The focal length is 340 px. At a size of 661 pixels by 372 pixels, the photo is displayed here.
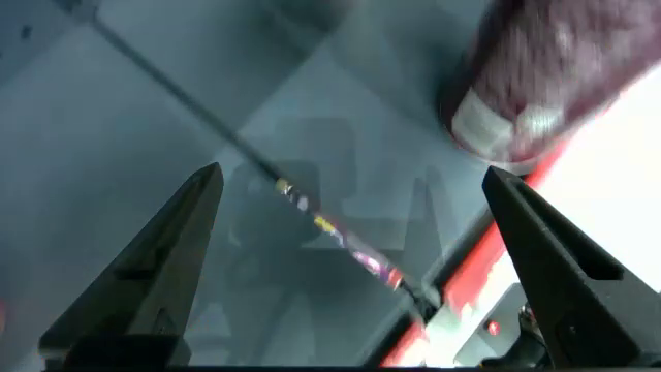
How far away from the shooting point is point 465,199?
0.182m

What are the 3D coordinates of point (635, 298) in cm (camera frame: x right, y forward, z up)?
(6.7, 7.5, -2.3)

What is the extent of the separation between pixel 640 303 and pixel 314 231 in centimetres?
13.5

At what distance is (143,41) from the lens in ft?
0.752

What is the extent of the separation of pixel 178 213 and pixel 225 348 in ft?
0.348

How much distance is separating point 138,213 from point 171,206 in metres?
0.117

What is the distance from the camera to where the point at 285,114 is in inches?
8.12

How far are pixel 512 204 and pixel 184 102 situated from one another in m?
0.193

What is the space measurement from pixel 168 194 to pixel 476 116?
0.559 ft

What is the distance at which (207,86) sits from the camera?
0.216 m

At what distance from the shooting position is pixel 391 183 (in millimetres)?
189

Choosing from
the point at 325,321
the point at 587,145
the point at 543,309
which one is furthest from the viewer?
the point at 587,145

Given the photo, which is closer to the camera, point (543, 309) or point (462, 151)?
point (543, 309)

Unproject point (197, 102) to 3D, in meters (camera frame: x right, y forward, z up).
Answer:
(-0.083, 0.213, 0.057)

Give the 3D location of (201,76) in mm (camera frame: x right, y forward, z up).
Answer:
(-82, 218, 75)

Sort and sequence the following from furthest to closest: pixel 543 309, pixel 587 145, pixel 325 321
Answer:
pixel 587 145 → pixel 325 321 → pixel 543 309

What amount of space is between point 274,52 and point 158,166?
101 millimetres

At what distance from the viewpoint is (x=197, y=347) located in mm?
174

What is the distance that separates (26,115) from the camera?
0.220 m

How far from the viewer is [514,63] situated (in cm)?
12.2

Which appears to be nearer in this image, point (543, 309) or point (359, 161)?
point (543, 309)

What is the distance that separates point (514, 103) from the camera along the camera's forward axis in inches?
5.29

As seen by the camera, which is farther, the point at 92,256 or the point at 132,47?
the point at 132,47
